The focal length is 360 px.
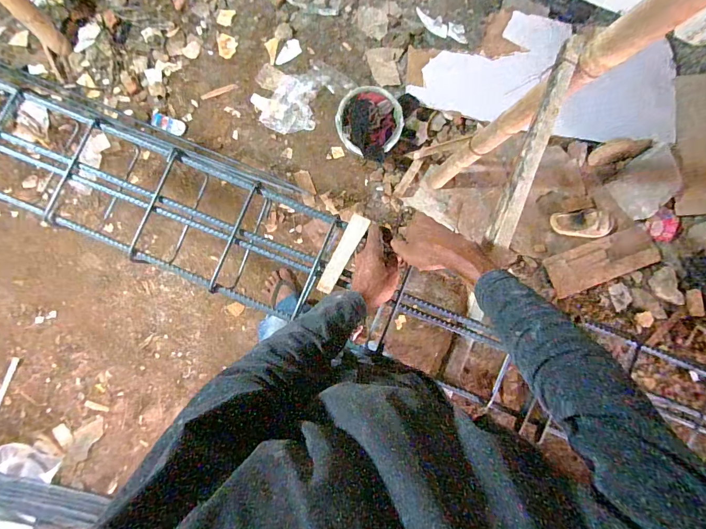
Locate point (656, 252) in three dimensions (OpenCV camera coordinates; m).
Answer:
(1.216, -0.051, 1.493)

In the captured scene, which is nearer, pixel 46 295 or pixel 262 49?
pixel 46 295

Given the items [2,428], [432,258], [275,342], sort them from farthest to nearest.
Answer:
1. [2,428]
2. [432,258]
3. [275,342]

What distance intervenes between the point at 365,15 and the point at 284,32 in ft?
1.155

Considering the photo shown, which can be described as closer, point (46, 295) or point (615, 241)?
point (46, 295)

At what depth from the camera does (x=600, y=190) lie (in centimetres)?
150.7

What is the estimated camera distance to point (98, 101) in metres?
1.354

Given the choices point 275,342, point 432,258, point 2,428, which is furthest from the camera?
point 2,428

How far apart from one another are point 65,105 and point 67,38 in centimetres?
30.2

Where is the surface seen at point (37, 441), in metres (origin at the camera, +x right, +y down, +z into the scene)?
(-1.109, 0.618, 1.261)

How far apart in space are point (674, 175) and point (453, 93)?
92.2 cm

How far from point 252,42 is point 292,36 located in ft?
0.558

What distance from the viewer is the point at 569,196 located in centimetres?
148.2

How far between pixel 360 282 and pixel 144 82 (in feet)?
4.597

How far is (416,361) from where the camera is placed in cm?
114.0

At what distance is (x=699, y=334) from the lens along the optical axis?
4.680 ft

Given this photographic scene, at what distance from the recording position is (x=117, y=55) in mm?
1383

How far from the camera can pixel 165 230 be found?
1.366m

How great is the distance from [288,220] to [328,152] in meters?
0.330

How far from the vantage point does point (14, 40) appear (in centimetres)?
133.8

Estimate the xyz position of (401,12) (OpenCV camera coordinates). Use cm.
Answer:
(20.3, -107.5, 151.7)

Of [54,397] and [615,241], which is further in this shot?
[615,241]

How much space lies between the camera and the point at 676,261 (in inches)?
58.63
